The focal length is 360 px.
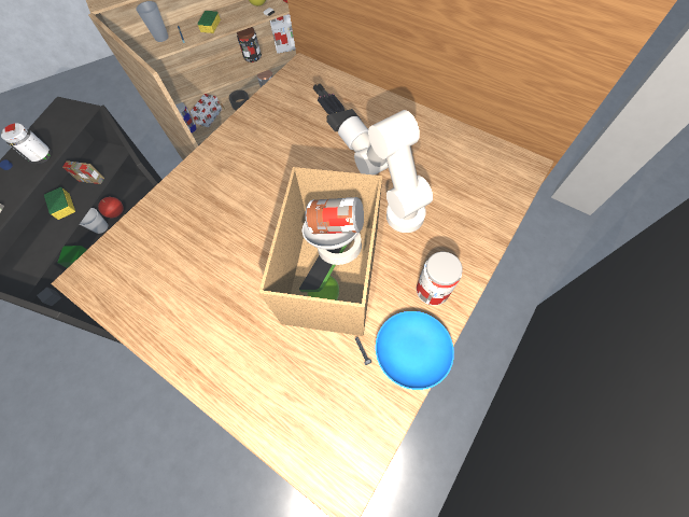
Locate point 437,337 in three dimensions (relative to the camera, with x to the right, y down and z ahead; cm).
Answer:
(21.4, 18.2, 82.9)

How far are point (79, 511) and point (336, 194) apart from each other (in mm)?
1668

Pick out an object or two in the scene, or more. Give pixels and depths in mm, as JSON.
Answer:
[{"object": "jar", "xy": [438, 278], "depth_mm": 756}, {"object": "bowl", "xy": [415, 350], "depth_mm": 830}, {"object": "can", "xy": [335, 215], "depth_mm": 734}, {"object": "phone", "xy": [319, 274], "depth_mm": 825}]

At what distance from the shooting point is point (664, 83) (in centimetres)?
130.4

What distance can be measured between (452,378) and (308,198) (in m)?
1.141

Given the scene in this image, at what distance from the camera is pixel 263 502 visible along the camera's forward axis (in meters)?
1.432

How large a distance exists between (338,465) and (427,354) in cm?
30.1

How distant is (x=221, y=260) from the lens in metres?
0.955

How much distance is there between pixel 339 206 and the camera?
0.734 metres

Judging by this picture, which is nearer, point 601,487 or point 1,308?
point 601,487

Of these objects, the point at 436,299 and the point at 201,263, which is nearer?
the point at 436,299

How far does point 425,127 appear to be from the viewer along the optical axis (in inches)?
44.46

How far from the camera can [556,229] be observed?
6.265 feet

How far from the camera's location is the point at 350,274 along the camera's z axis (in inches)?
36.23

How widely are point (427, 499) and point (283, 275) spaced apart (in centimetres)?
118.5

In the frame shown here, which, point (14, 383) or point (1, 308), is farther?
point (1, 308)

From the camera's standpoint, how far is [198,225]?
1.004 metres

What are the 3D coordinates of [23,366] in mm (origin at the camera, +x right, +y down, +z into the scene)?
(-1517, 511, 1701)
